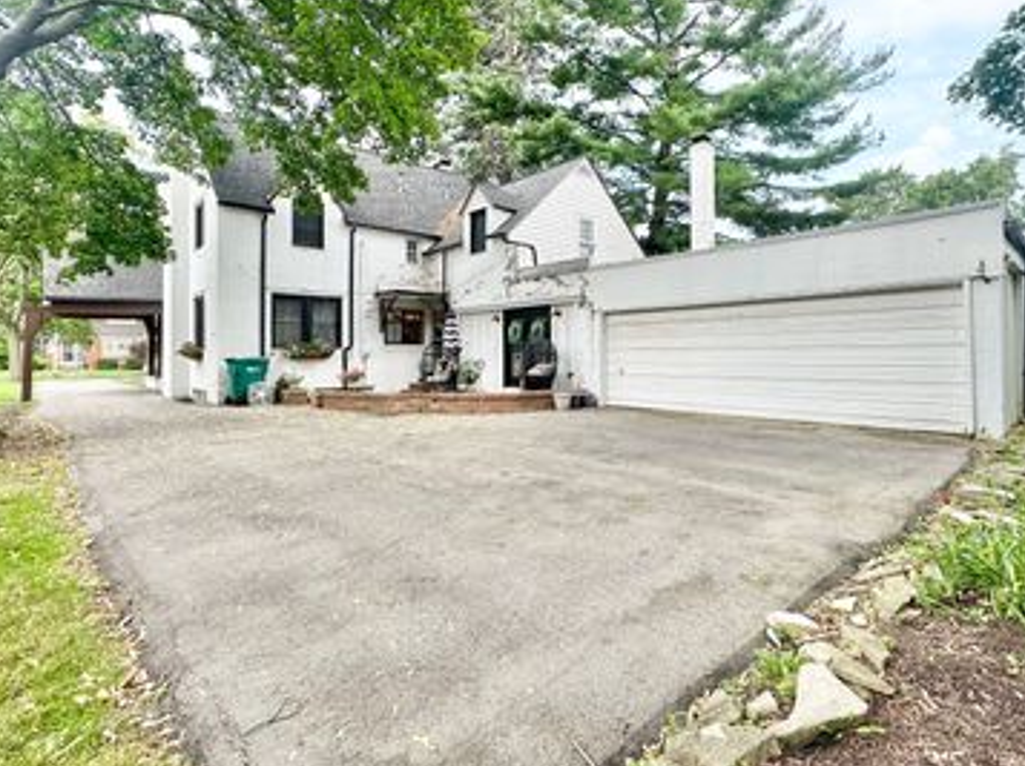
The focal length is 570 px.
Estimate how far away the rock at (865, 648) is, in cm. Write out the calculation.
Edge pixels: (840, 629), (888, 660)
Real size ≈ 23.9 cm
Apparent size = sqrt((888 - 840)^2 + (660 - 629)^2) = 57 px
Distance = focal length * real size / apparent size = 570 * 23.9 / 57 = 239.0 cm
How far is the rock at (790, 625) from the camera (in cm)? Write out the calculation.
Edge pixels: (766, 623), (820, 631)
Real size ≈ 25.1 cm
Apparent size = sqrt((820 - 766)^2 + (631 - 623)^2) = 55 px
Distance = focal length * real size / apparent size = 570 * 25.1 / 55 = 260.1 cm
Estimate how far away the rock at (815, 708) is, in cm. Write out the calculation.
Edge pixels: (840, 679), (783, 744)
Real size ≈ 29.4 cm
Apparent size = sqrt((840 - 783)^2 + (744 - 679)^2) = 86 px
Distance = focal length * real size / apparent size = 570 * 29.4 / 86 = 194.9 cm
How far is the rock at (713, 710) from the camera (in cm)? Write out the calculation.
Edge pixels: (691, 708), (743, 708)
Real size ≈ 18.9 cm
Apparent size = 743 - 691 = 52 px
Distance = focal length * real size / apparent size = 570 * 18.9 / 52 = 207.2 cm
